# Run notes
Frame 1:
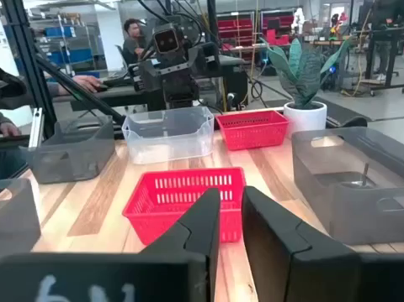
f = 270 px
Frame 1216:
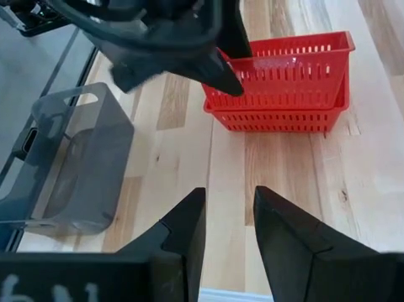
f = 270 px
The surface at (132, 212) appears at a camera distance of 34.9 centimeters.
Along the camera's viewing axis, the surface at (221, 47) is 27.7 centimeters out.
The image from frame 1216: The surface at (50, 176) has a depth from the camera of 43.1 centimeters.
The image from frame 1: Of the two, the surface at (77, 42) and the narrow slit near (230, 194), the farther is the surface at (77, 42).
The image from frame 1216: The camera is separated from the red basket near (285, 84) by 26.7 centimeters.
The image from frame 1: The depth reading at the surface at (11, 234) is 32.6 centimeters.
